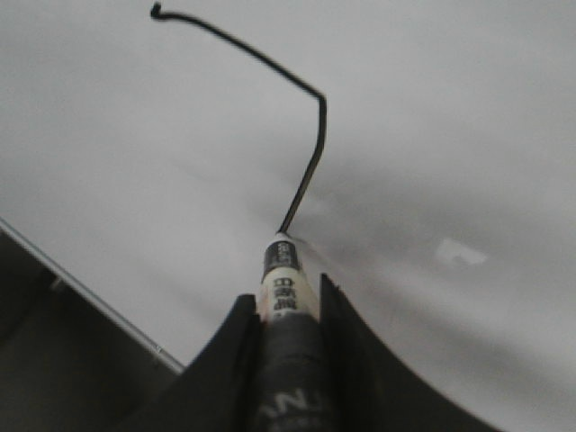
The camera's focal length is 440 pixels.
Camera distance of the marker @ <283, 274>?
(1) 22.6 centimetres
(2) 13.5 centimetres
2
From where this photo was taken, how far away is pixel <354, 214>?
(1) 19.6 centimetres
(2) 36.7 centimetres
1
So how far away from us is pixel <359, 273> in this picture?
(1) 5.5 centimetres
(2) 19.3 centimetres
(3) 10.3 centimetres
2
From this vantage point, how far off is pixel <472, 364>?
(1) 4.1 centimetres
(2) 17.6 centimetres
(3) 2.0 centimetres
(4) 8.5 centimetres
2
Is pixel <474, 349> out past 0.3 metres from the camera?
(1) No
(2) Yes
1
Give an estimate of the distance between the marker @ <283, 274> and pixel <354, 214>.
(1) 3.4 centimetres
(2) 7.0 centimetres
2
